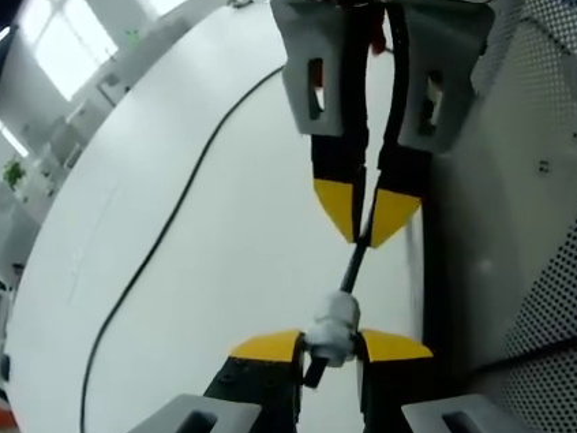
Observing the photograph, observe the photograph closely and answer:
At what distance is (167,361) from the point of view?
253mm

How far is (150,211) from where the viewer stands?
0.409 m

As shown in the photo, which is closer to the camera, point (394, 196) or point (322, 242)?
point (394, 196)

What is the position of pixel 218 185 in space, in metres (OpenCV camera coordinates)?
(-0.090, -0.039, 0.362)

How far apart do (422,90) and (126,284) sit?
401 mm

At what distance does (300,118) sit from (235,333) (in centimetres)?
19.5

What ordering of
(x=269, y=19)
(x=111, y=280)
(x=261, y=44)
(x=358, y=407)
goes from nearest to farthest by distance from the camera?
1. (x=358, y=407)
2. (x=111, y=280)
3. (x=261, y=44)
4. (x=269, y=19)

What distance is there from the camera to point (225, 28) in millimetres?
961

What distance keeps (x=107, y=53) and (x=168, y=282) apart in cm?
311.9

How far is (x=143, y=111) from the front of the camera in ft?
2.469

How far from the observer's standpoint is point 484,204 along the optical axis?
192 millimetres

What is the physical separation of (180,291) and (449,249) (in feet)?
0.877

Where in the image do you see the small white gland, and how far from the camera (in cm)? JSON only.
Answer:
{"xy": [336, 318], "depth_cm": 11.6}

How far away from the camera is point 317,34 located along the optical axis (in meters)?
0.096

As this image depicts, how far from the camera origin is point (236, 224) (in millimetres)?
308

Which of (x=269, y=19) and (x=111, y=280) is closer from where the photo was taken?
(x=111, y=280)

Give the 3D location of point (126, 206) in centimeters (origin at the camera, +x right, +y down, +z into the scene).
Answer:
(-29.2, -1.3, 45.8)

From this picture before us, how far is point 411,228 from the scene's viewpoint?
0.716 ft
